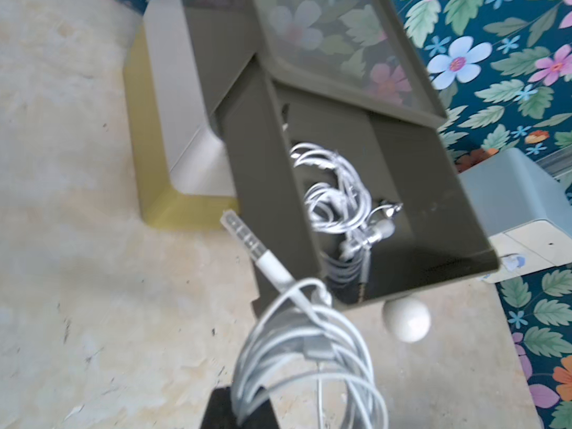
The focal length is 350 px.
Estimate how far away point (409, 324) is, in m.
0.219
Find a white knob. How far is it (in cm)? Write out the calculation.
Position in the image: (405, 312)
Opposite edges: (385, 324), (430, 315)
Size in the image = sqrt((430 - 385)**2 + (324 - 315)**2) = 46 px
Physical size ~ 2.8 cm
Distance from the camera = focal length * physical size / size in the image = 350 * 2.8 / 46 = 21.3 cm
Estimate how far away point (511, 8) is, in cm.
49.4
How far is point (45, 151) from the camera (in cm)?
32.5
